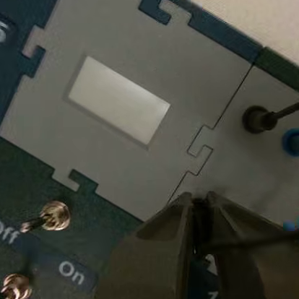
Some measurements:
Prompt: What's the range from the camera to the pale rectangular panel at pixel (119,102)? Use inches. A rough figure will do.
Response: 6 in

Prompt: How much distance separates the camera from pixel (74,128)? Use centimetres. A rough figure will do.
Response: 17 cm

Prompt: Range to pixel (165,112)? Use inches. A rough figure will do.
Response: 6 in

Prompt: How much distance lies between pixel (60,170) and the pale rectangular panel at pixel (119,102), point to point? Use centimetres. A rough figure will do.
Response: 5 cm

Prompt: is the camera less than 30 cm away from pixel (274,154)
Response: yes

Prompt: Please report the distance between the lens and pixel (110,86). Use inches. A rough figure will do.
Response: 6 in

